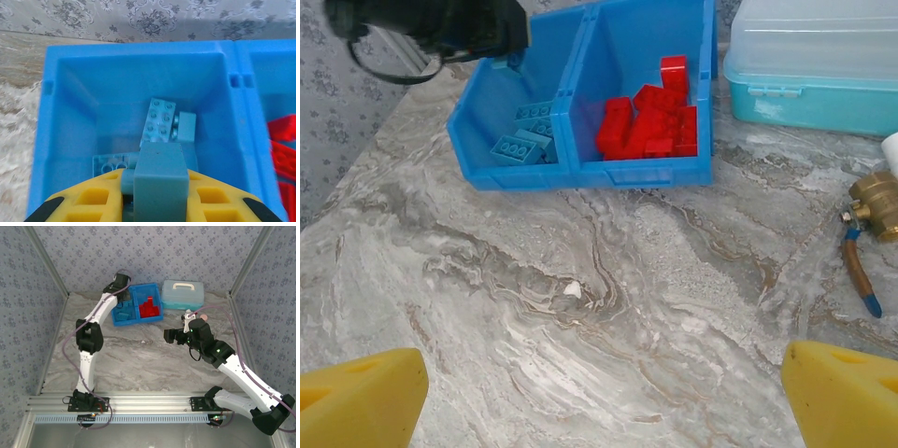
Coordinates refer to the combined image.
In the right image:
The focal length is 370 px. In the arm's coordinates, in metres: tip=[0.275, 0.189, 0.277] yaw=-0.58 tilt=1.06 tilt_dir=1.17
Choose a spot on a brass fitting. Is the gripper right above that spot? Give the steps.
Brass fitting: at (879, 206)
Where the gripper would land: (702, 433)
Offset right in the picture ≈ 0.184 m
Offset up in the picture ≈ 0.165 m
Picture right, in the arm's axes = (cos(yaw), sin(yaw)) = (cos(-0.58), sin(-0.58)) = (0.836, -0.548)
Picture up, in the arm's axes = (-sin(yaw), cos(yaw)) = (0.548, 0.836)
Move = offset right × picture right + offset up × picture up = 0.184 × (0.836, -0.548) + 0.165 × (0.548, 0.836) = (0.244, 0.037) m
Target = tip + move = (0.275, 0.189) + (0.244, 0.037) = (0.519, 0.226) m
Length of the move = √(0.244² + 0.037²) = 0.247 m
Lined up (within 0.02 m)? 0.247 ≥ 0.02, so no
